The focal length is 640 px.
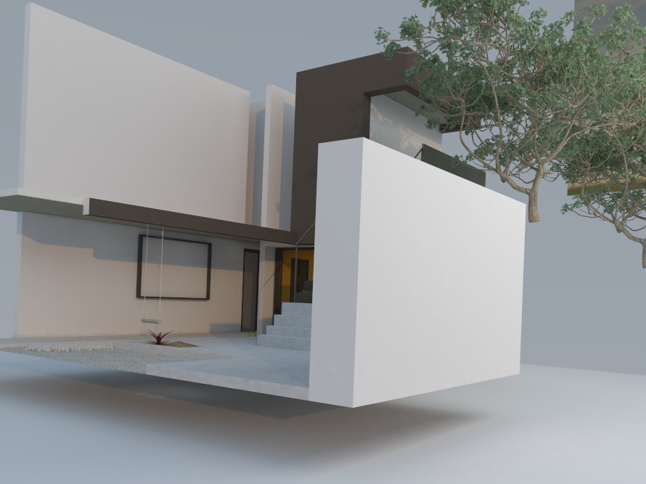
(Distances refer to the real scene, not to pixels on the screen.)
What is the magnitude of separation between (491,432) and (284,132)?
9639 mm

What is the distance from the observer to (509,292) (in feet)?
28.0

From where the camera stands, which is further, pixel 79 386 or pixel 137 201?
pixel 137 201

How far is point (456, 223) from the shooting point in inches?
284

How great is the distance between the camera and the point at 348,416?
847 cm

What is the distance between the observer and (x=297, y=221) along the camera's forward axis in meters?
14.0

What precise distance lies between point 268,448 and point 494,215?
4.01 meters

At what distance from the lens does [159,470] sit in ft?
18.0

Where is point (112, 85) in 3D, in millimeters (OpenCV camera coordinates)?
(-4072, -3012, 12607)

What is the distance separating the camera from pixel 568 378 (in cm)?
1433

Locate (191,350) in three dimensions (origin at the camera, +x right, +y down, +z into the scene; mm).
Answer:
(-1914, 1568, 9172)

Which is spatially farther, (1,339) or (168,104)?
(168,104)

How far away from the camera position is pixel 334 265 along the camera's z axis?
5.73 meters

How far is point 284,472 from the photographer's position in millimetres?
5624

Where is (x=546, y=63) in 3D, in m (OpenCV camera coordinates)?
(3.39, -2.69, 10.09)

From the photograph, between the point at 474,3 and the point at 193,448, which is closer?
the point at 193,448

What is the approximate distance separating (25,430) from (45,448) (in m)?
0.89

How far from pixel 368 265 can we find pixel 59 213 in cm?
741

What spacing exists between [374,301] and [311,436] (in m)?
2.24

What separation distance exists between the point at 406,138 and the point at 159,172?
5.49 m

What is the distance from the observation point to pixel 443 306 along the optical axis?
6935 millimetres

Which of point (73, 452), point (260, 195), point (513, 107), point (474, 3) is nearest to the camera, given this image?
point (73, 452)

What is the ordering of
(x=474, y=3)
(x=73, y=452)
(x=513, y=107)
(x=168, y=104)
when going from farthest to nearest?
(x=168, y=104)
(x=513, y=107)
(x=474, y=3)
(x=73, y=452)
